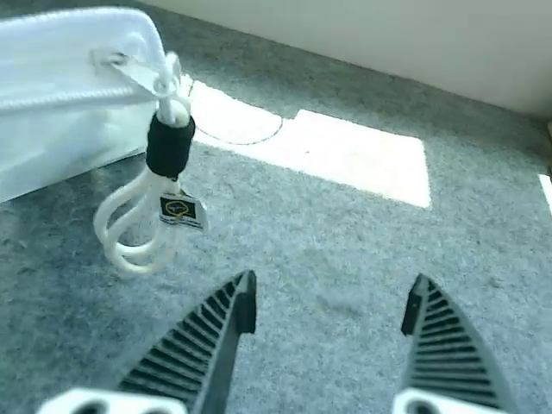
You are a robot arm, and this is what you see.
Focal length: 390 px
Q: Compute the norm of the vector from the surface at x=381, y=112 to the surface at x=174, y=216.
A: 8.3 inches
B: 11.9 inches
C: 17.2 inches
D: 24.8 inches
A: B
Q: Compute the norm of the vector from the surface at x=269, y=316 to the surface at x=424, y=53.
A: 80.6 inches
B: 45.7 inches
C: 25.9 inches
D: 14.7 inches
A: D
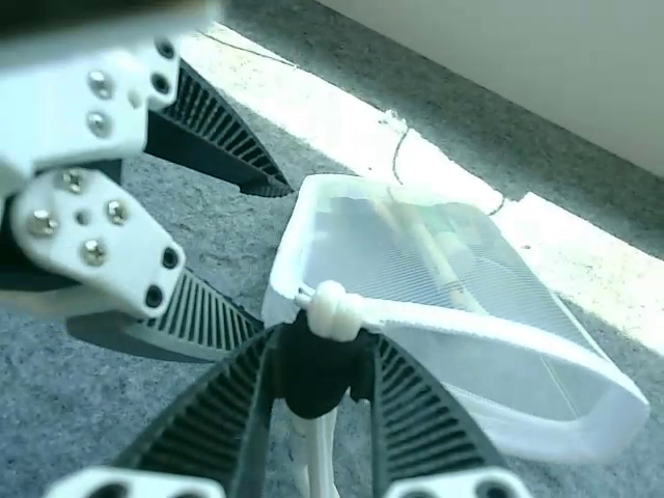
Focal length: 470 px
Q: Compute the norm of the vector from the surface at x=98, y=126 to the surface at x=336, y=24.
A: 16.9 inches
B: 3.7 inches
C: 36.2 inches
D: 7.9 inches
A: A
Q: Compute the norm of the vector from the surface at x=331, y=90 to the surface at x=219, y=73.
A: 3.7 inches
B: 10.2 inches
C: 6.2 inches
D: 16.9 inches
A: A
